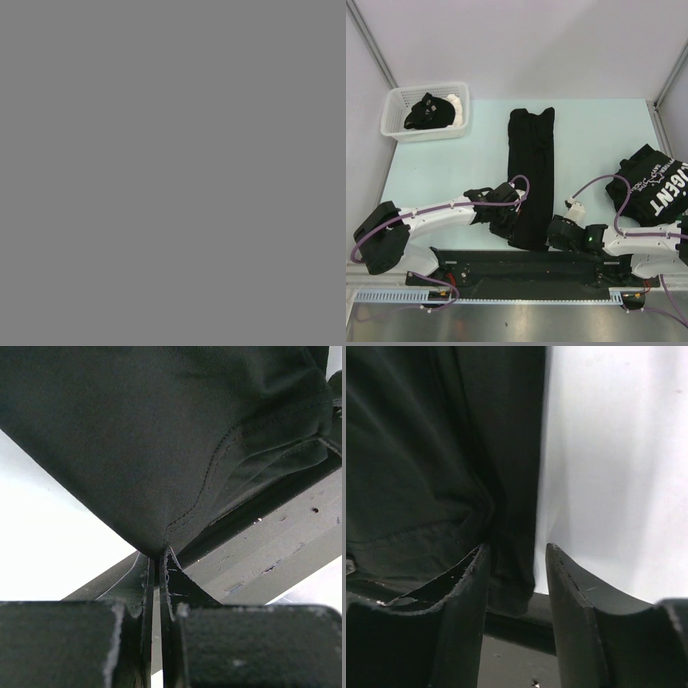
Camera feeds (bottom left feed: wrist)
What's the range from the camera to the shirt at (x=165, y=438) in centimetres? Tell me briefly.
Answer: 13.1 cm, roughly.
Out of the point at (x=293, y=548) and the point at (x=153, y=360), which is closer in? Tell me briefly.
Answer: Should be the point at (x=153, y=360).
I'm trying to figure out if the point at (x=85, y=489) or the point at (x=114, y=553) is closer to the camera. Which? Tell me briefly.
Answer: It's the point at (x=85, y=489).
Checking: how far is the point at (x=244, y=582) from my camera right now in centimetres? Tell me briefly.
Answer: 24.8 cm or so.
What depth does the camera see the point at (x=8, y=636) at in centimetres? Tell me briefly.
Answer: It's about 3.1 cm away.
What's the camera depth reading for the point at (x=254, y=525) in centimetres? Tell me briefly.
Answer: Approximately 21.2 cm.
